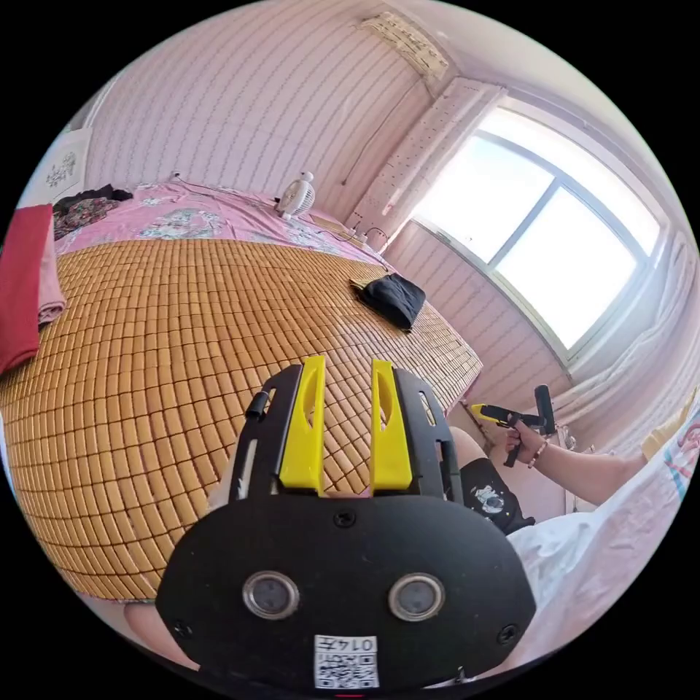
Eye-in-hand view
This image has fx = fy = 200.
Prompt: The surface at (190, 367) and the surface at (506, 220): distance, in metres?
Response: 2.33 m

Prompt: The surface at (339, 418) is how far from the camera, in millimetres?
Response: 394 mm

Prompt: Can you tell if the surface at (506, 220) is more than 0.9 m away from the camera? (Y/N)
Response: Y

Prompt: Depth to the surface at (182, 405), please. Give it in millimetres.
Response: 253 mm

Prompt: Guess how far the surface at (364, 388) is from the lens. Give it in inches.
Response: 19 in

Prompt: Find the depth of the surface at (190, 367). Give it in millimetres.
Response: 297 mm

